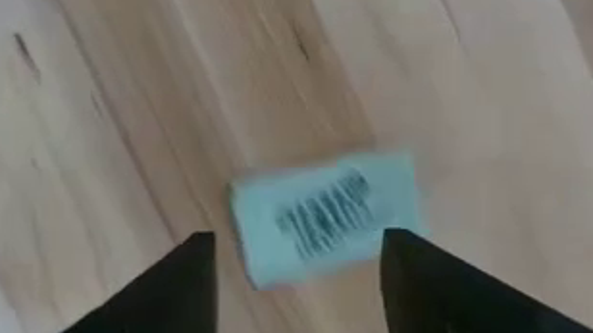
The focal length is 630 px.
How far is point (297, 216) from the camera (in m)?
0.209
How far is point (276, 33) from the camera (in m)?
0.210
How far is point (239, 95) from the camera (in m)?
0.208
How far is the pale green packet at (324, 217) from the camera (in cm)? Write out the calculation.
True span ≈ 6.4 cm
Edge pixels: (241, 237), (419, 195)
Span in pixels = √((419 - 241)² + (237 - 195)²) = 183 px
Distance = focal length · true span / span in pixels = 630 · 6.4 / 183 = 22.0 cm
